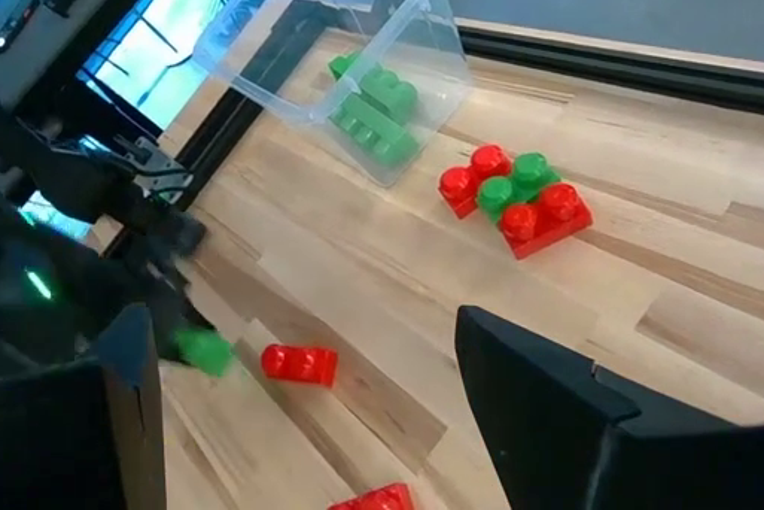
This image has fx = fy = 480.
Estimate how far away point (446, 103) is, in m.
0.48
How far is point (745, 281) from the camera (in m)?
0.31
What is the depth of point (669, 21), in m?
1.33
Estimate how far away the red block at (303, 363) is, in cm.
44.2
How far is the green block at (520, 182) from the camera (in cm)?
36.9
